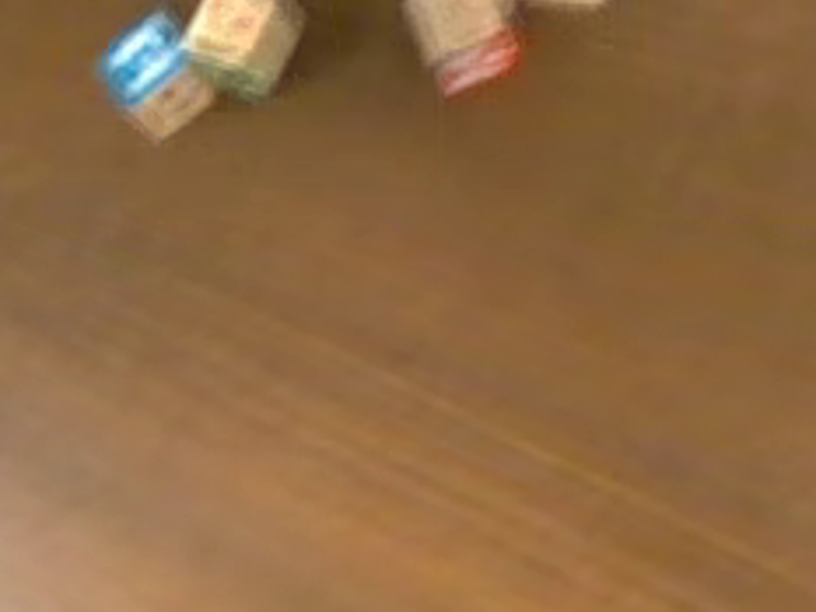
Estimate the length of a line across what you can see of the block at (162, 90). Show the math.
Real size ≈ 4.2 cm
Edges: (128, 33), (182, 123)
Apparent size = √((182 - 128)² + (123 - 33)²) = 105 px
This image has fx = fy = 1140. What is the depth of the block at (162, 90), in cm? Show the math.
Depth = focal length · real size / apparent size = 1140 · 4.2 / 105 = 45.6 cm
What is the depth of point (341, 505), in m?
0.39
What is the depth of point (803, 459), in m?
0.35
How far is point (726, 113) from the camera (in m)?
0.41
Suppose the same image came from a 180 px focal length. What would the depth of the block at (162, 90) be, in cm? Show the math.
Depth = focal length · real size / apparent size = 180 · 4.2 / 105 = 7.2 cm
